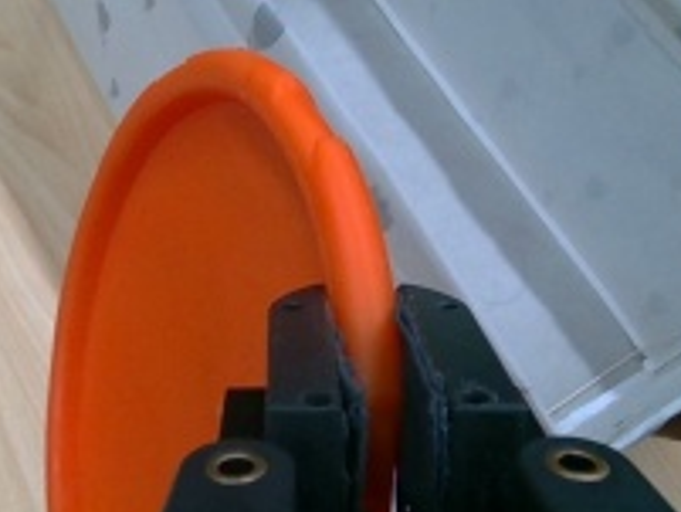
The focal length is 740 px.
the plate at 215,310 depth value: 0.192 m
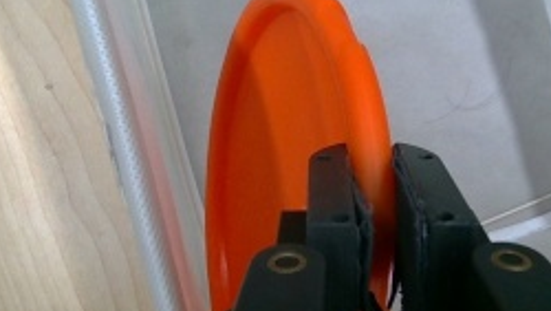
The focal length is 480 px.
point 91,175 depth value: 0.296 m
